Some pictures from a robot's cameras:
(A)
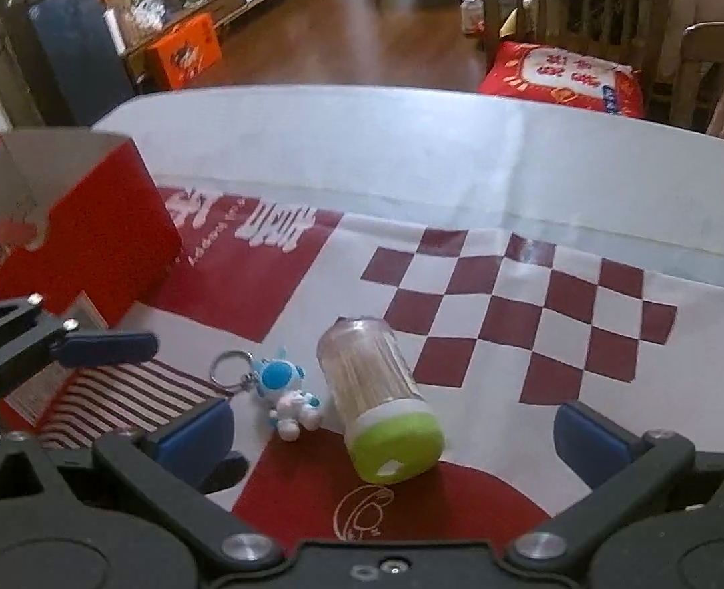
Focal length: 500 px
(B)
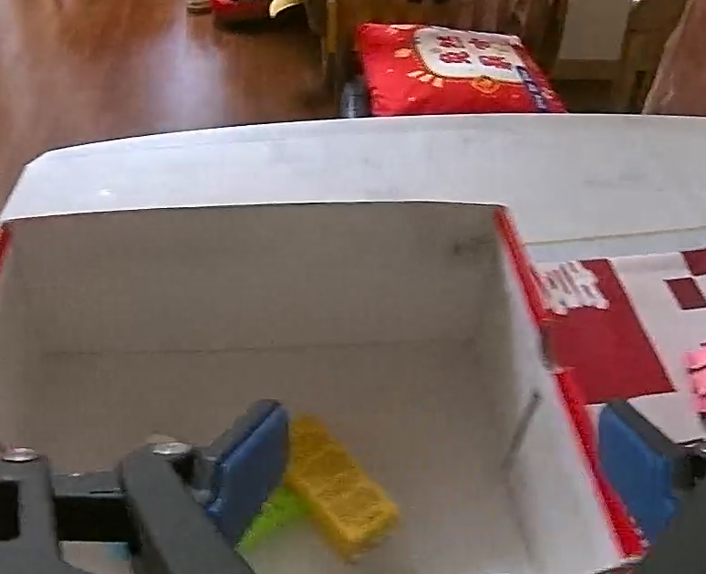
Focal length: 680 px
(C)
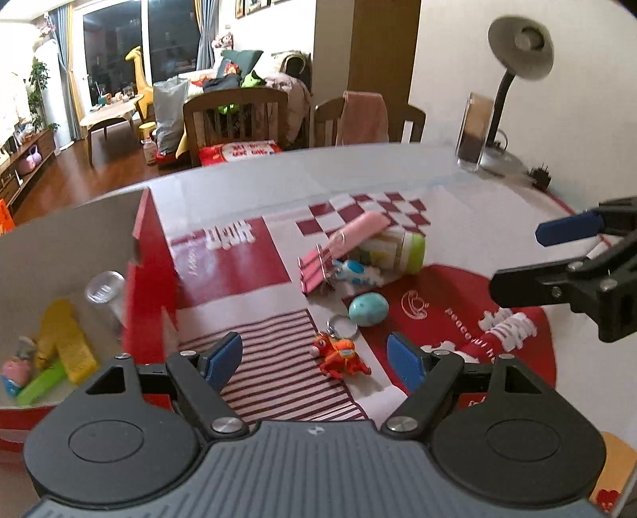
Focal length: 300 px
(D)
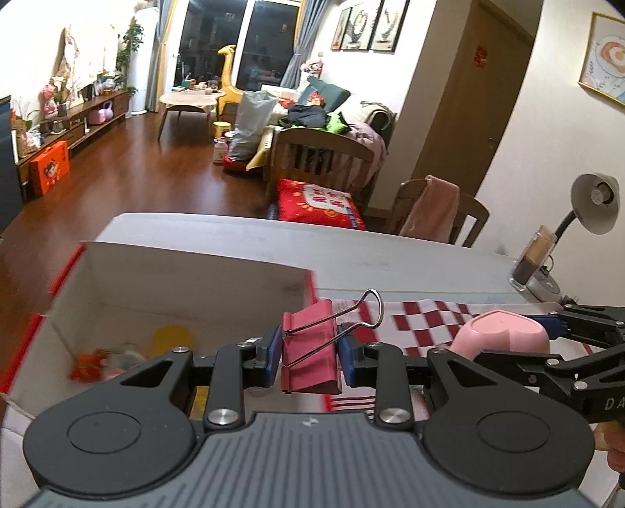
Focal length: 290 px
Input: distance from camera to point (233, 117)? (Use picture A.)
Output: It's about 0.539m away.
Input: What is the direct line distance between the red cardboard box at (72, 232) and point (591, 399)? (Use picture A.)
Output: I'd say 0.341m.
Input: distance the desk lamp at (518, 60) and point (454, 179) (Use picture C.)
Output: Just about 0.306m.
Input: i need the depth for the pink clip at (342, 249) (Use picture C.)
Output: It's about 0.307m away.
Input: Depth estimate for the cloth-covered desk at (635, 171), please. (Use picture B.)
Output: Roughly 0.588m from the viewpoint.
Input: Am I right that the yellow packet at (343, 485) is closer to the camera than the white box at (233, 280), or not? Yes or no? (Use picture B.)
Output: Yes
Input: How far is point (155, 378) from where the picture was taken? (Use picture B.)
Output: The depth is 0.401m.
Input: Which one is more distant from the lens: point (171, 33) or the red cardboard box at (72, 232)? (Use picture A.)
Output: I'd go with point (171, 33).
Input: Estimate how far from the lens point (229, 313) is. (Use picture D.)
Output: Estimated at 0.355m.
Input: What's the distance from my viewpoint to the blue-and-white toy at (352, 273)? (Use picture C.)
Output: Its depth is about 0.296m.
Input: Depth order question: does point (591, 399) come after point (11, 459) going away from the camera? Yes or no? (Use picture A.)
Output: Yes
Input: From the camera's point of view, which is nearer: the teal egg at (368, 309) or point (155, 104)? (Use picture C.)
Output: That's the teal egg at (368, 309).
